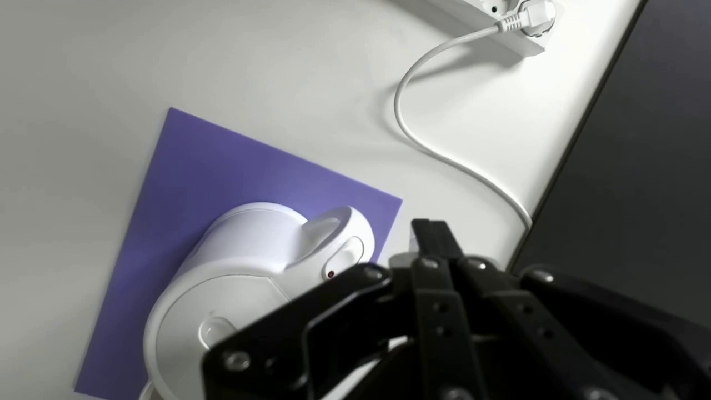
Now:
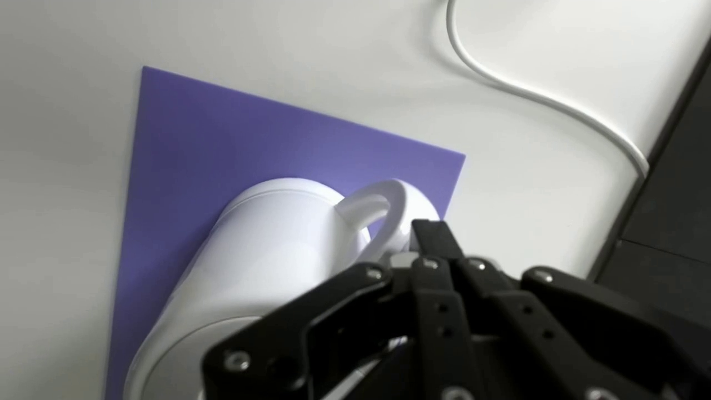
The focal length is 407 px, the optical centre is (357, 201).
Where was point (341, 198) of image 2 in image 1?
[305, 220]
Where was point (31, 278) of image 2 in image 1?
[37, 264]
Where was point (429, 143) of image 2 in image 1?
[375, 188]
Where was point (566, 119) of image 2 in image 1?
[475, 181]
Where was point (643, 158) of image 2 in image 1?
[528, 216]
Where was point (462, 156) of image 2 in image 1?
[400, 200]
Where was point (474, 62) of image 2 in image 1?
[412, 134]
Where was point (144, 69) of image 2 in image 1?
[170, 109]
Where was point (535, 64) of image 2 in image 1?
[454, 141]
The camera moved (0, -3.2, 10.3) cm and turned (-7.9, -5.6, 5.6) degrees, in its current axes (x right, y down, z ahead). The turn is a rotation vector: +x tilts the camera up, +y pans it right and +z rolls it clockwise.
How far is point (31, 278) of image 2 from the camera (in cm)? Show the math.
Match in image 1: (37, 264)
Lens distortion: small
Without the rotation = (37, 264) rotated by (7.9, 5.6, -5.6) degrees = (105, 232)
Shift in x = 105 − 31 = 74 px
Pixels from centre = 105 − 357 = -252 px
Depth = (focal length × move right − pixels from centre × move ahead) ÷ shift = (407 × 0 − (-252) × 10.3) ÷ 74 = (0 − (-2595.6)) ÷ 74 = 2595.6 ÷ 74 = 35.1 cm
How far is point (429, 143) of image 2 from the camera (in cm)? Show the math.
Match in image 1: (375, 188)
Lens distortion: small
Without the rotation = (375, 188) rotated by (7.9, 5.6, -5.6) degrees = (412, 127)
Shift in x = 412 − 429 = -17 px
Pixels from centre = 412 − 357 = 55 px
Depth = (focal length × move right − pixels from centre × move ahead) ÷ shift = (407 × 0 − 55 × 10.3) ÷ (-17) = (0 − 566.5) ÷ (-17) = -566.5 ÷ (-17) = 33.3 cm
